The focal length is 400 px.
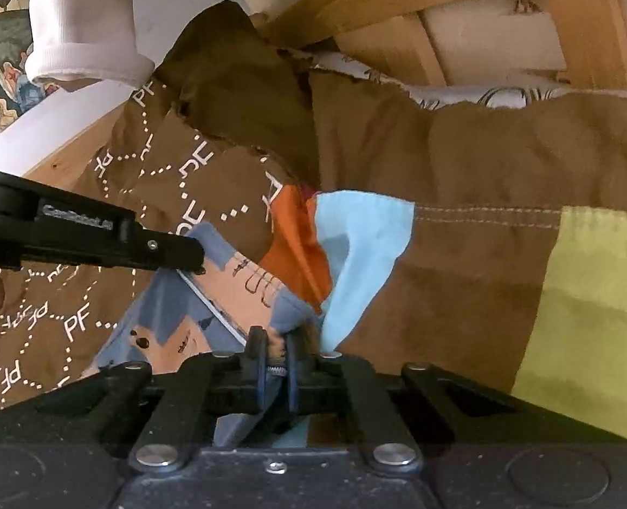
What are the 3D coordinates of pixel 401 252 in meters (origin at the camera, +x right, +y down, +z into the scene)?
(0.034, -0.001, 0.152)

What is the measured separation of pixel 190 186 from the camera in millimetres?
285

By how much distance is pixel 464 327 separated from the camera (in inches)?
4.60

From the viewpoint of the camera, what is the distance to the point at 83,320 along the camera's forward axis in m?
0.307

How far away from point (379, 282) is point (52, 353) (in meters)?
0.304

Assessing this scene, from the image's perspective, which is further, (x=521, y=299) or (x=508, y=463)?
(x=521, y=299)

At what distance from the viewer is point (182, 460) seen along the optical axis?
5.3 cm

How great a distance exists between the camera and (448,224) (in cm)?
14.0

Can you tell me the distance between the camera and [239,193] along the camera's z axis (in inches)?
10.50

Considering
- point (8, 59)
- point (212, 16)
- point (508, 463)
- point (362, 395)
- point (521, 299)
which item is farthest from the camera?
point (8, 59)

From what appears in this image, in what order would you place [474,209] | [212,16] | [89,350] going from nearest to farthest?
[474,209] → [89,350] → [212,16]

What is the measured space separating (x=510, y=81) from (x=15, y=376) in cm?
50.5

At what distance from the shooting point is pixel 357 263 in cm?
16.4

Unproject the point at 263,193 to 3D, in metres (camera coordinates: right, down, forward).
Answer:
(-0.031, -0.039, 0.252)

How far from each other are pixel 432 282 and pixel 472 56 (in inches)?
10.23

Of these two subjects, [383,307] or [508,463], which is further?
[383,307]

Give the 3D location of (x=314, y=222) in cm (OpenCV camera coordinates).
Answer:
(0.0, -1.6, 21.0)

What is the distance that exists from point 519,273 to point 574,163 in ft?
0.130

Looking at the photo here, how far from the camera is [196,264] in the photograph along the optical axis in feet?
0.653

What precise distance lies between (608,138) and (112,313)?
0.336m

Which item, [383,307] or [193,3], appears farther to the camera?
[193,3]

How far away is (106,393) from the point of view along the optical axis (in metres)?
0.072

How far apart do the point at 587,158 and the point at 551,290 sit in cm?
4.3
